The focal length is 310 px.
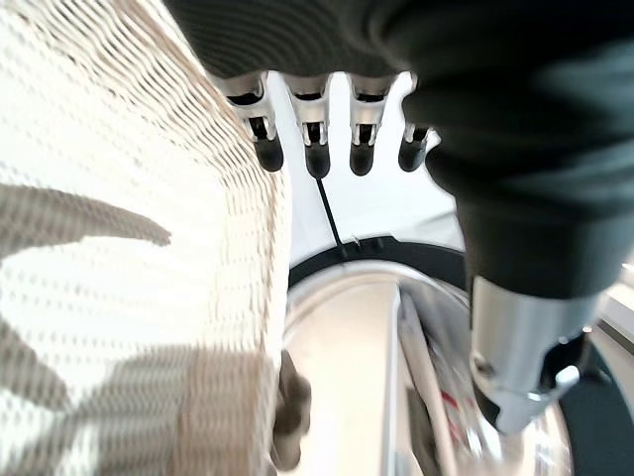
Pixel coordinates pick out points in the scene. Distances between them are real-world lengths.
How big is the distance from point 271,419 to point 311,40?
0.763ft

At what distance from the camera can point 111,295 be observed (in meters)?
0.196

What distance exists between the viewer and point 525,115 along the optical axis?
0.050m

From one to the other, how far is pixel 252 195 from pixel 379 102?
0.661ft

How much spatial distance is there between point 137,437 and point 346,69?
0.239 meters

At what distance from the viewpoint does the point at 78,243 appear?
184 mm

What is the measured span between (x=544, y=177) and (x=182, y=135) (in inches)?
10.55

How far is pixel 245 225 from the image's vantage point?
0.950ft

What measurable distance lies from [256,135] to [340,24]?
0.077 meters

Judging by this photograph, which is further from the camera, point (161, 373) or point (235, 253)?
point (235, 253)

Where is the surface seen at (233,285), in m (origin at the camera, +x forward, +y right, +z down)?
(0.269, -0.080, 0.026)

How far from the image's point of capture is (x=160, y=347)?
22.2 centimetres

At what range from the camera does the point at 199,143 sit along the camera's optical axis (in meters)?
0.265

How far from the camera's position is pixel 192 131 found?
0.833ft

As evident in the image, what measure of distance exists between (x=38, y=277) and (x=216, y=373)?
129mm

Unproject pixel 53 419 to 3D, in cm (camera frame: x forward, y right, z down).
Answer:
(16.1, -14.2, 8.7)

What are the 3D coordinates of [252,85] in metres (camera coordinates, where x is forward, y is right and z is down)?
(0.099, -0.023, -0.054)

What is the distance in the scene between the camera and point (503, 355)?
78mm

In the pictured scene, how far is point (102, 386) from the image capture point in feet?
0.605

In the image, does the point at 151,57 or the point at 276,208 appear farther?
the point at 276,208

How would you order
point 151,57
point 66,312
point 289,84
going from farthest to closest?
1. point 151,57
2. point 66,312
3. point 289,84

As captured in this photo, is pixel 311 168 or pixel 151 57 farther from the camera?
pixel 151 57

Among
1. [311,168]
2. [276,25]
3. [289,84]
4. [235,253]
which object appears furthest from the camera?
[235,253]
